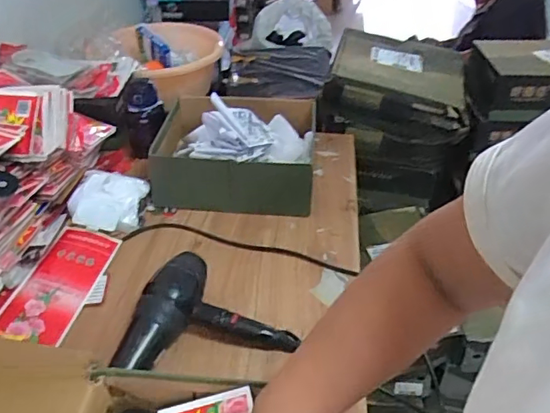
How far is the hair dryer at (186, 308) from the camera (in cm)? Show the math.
Opposite edges: (110, 363), (300, 339)
True size: about 29.3 cm
Apparent size = sqrt((300 - 110)^2 + (363 - 339)^2) = 192 px
Focal length: about 510 px
Depth = focal length * true size / apparent size = 510 * 29.3 / 192 = 77.8 cm
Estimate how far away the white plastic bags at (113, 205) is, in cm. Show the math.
Opposite edges: (69, 197), (146, 197)
True size: about 15.0 cm
Apparent size = 146 - 69 = 77 px
Depth = focal length * true size / apparent size = 510 * 15.0 / 77 = 99.4 cm
